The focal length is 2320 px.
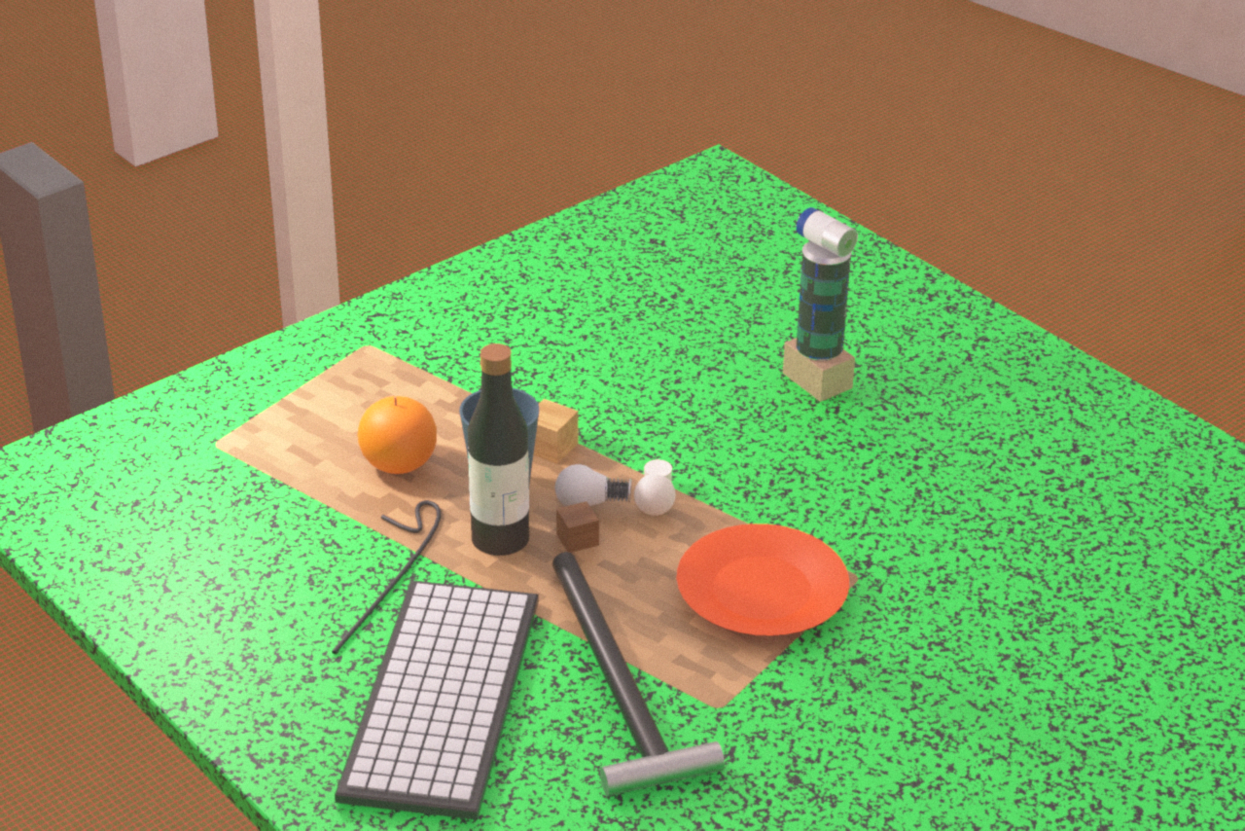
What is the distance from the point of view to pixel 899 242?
4.597 metres

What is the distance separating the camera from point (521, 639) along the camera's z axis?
2237 mm

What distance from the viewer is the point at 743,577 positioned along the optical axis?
2332 millimetres

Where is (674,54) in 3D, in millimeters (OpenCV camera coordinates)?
(118, -814, 5236)

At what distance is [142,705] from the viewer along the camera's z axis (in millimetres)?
2206

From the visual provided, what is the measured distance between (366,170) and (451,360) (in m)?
2.228

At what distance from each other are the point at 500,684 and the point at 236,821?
1251 millimetres

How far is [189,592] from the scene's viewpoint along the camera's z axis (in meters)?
2.311

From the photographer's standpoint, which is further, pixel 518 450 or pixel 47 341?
pixel 47 341

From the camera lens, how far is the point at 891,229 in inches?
182.60

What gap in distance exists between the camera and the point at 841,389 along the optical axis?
102.24 inches

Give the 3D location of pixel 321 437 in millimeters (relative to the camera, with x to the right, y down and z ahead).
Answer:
(-327, 24, 2521)

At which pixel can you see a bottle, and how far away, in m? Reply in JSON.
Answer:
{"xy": [498, 460], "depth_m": 2.290}

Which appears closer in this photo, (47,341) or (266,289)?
(47,341)

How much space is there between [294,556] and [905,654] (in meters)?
0.624

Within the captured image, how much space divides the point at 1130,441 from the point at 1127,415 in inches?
1.86

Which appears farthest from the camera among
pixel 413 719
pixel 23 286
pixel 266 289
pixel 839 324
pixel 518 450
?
pixel 266 289

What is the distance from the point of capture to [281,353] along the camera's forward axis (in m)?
2.650
